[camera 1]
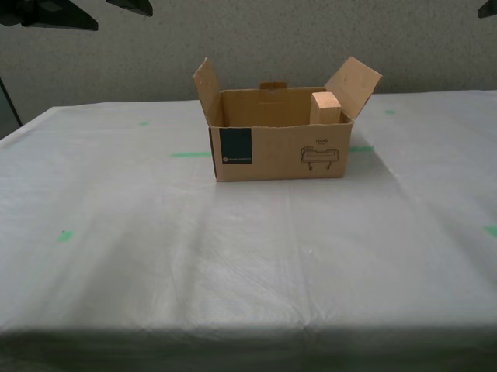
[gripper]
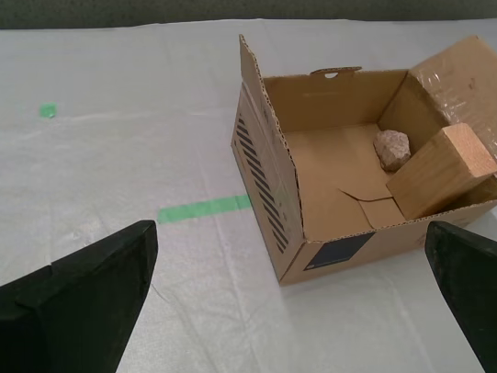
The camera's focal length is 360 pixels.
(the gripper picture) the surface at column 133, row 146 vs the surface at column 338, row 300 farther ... The surface at column 133, row 146.
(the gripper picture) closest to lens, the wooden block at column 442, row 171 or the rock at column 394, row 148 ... The wooden block.
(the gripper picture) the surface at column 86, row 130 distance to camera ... 42.0 centimetres.
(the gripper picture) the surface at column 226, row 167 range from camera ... 41.5 centimetres.
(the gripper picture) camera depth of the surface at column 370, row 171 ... 44.7 centimetres.
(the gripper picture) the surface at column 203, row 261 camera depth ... 34.9 centimetres.
